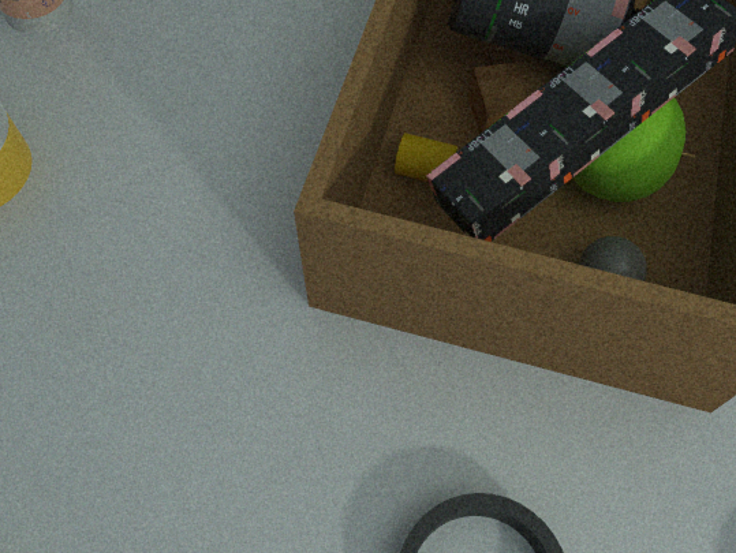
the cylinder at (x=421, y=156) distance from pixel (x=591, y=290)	18.0 cm
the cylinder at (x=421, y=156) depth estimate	52.1 cm
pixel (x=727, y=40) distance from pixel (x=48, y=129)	45.2 cm
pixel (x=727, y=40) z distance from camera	45.1 cm
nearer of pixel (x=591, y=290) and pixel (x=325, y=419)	pixel (x=591, y=290)
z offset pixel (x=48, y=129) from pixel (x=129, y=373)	7.8 cm
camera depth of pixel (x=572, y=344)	44.4 cm
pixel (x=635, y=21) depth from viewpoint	45.2 cm
